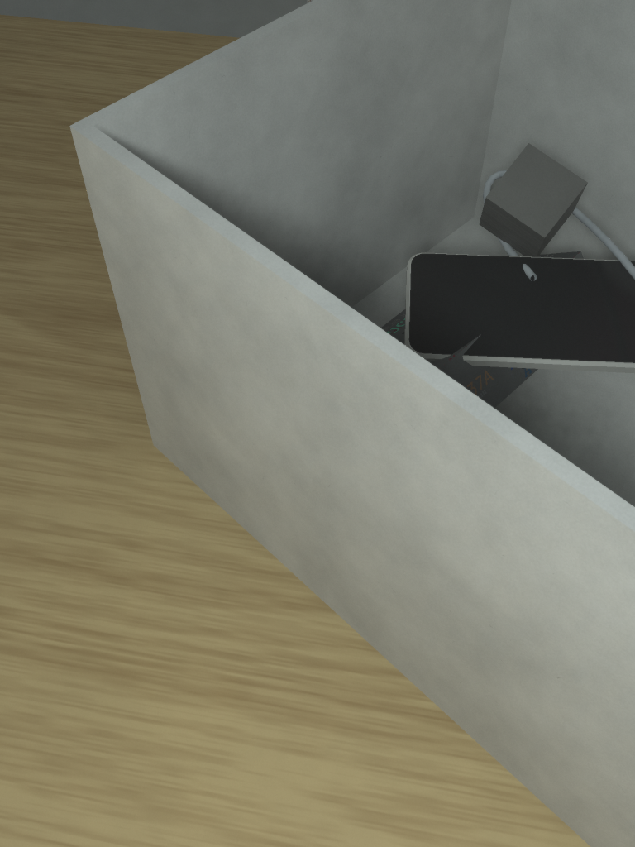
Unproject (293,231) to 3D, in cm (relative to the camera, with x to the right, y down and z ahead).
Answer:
(-1.4, -10.7, 49.6)

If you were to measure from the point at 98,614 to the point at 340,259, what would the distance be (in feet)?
0.832

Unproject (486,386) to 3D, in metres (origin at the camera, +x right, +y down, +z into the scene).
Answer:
(0.089, -0.019, 0.470)

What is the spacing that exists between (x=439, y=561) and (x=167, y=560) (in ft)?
0.638

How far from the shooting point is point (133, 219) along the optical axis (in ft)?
1.191

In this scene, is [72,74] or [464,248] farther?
[72,74]

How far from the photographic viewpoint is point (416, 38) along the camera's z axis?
0.475 metres

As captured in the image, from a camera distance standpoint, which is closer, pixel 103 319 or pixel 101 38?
pixel 103 319

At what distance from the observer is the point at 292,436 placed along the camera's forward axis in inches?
14.71

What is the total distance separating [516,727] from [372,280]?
1.033ft

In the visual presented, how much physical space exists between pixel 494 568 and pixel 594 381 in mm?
278

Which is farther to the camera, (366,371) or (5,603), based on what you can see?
(5,603)

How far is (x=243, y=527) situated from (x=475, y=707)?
163 mm

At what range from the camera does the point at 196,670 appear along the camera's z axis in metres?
0.447

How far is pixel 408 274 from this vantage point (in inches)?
19.11

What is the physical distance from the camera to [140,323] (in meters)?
0.427

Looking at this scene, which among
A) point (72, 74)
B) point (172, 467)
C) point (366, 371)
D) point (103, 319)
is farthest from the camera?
point (72, 74)

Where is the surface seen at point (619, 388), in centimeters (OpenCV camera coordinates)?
(18.8, -2.2, 55.2)

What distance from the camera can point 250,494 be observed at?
45.5 centimetres

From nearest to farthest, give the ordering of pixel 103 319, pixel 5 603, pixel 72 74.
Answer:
1. pixel 5 603
2. pixel 103 319
3. pixel 72 74

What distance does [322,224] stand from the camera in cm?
51.3

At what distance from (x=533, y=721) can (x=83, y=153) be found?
0.296m

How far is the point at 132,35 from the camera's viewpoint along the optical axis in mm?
806
